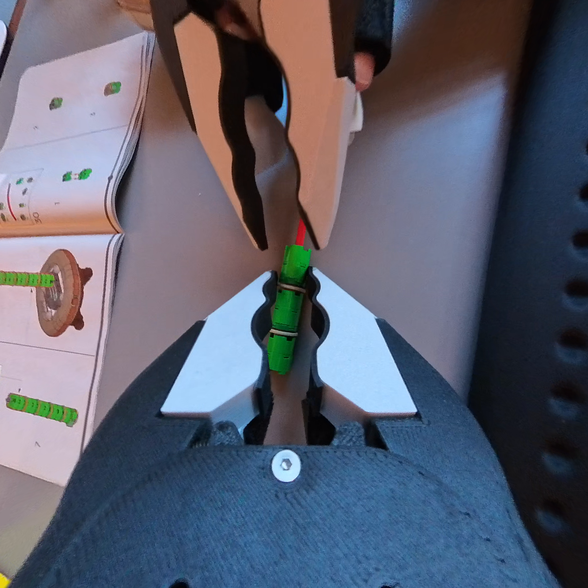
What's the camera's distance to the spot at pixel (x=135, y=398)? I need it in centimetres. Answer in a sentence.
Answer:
The distance from the camera to the spot at pixel (x=135, y=398) is 6.7 cm.
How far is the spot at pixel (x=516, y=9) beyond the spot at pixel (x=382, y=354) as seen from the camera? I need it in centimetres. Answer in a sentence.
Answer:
With the spot at pixel (x=382, y=354) set to zero depth, the spot at pixel (x=516, y=9) sits at 6.4 cm.
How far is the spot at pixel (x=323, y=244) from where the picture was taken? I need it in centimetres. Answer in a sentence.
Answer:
Seen from the camera, the spot at pixel (x=323, y=244) lies at a depth of 12.3 cm.
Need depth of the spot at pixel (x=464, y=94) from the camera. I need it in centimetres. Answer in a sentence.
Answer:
From the lens, the spot at pixel (x=464, y=94) is about 14.6 cm away.
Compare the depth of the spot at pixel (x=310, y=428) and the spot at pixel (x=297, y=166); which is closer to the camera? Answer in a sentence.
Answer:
Of the spot at pixel (x=310, y=428) and the spot at pixel (x=297, y=166), the camera is closer to the spot at pixel (x=297, y=166).
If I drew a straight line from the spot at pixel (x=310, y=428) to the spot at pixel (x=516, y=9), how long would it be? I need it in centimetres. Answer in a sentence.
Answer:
Measured point to point, the spot at pixel (x=310, y=428) and the spot at pixel (x=516, y=9) are 27.3 cm apart.
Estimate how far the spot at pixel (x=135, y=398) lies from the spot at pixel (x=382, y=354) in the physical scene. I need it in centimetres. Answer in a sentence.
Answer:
The estimated distance from the spot at pixel (x=135, y=398) to the spot at pixel (x=382, y=354) is 7.4 cm.
